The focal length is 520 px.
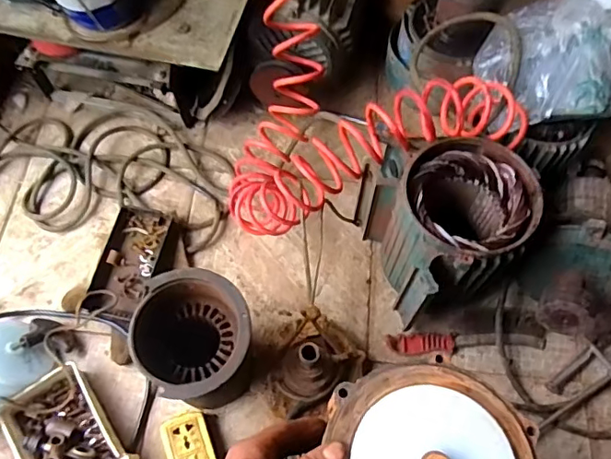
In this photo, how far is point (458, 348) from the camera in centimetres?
76.7

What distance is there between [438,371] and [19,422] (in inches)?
23.93

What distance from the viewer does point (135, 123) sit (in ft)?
3.082

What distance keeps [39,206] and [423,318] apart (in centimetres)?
65.4

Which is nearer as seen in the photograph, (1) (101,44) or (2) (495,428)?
(2) (495,428)

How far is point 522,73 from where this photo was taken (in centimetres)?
74.5

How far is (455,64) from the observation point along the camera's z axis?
869 mm

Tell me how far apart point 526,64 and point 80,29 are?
0.634 metres

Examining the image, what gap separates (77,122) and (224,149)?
278mm

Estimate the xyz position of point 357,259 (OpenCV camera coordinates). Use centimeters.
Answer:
(8.1, 4.8, 83.5)

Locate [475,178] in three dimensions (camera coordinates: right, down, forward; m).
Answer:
(0.224, -0.067, 0.706)

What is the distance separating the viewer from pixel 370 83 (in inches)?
39.32

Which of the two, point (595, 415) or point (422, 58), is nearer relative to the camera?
point (595, 415)

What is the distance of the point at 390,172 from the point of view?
793 millimetres

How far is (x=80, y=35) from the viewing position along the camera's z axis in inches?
29.20

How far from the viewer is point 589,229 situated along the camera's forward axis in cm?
68.2

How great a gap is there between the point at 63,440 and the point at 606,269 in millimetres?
748

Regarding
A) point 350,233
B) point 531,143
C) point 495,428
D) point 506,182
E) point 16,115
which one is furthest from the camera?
point 16,115

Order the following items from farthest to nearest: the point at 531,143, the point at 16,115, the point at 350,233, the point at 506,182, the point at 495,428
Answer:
1. the point at 16,115
2. the point at 350,233
3. the point at 531,143
4. the point at 506,182
5. the point at 495,428

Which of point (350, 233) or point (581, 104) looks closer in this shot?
point (581, 104)

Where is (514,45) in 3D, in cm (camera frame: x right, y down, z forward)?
(29.6, -26.0, 76.2)

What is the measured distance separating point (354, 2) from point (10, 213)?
67.7 cm

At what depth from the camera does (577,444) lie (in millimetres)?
716
